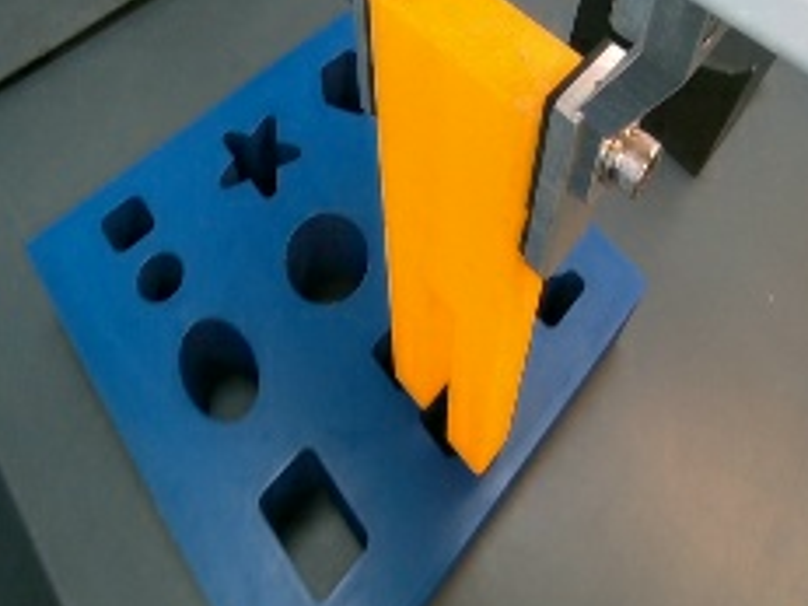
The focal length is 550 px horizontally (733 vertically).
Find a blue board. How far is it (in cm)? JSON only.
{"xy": [225, 303], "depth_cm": 26.1}
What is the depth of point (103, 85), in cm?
38.1
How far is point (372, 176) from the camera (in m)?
0.30
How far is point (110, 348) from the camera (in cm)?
24.8
